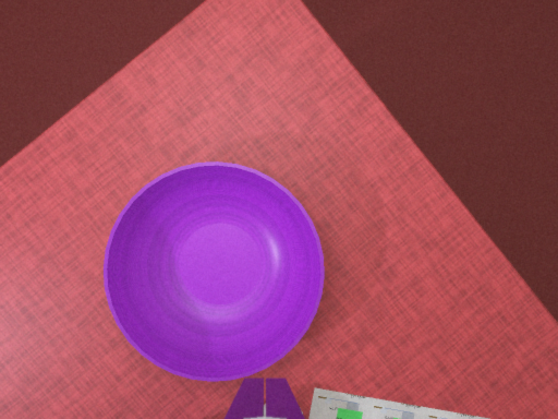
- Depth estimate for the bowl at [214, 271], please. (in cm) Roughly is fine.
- 41 centimeters
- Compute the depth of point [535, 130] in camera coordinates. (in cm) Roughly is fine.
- 135 centimeters
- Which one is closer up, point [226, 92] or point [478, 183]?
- point [226, 92]
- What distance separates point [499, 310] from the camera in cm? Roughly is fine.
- 42 centimeters
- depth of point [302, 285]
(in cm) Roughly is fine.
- 39 centimeters
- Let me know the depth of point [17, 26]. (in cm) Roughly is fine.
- 131 centimeters
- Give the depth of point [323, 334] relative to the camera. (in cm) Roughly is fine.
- 42 centimeters
